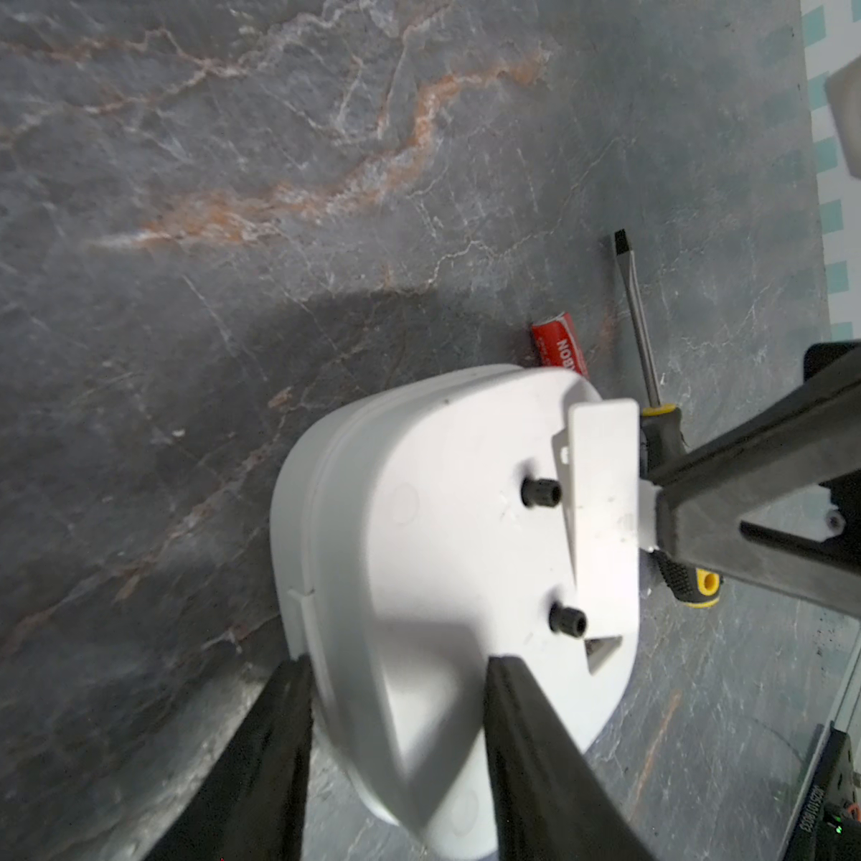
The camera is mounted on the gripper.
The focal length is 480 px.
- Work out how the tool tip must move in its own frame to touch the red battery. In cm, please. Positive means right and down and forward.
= [+5.7, -3.7, +10.1]
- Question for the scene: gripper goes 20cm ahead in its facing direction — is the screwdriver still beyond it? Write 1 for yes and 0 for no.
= 0
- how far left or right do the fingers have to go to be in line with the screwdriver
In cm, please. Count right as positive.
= +13.0
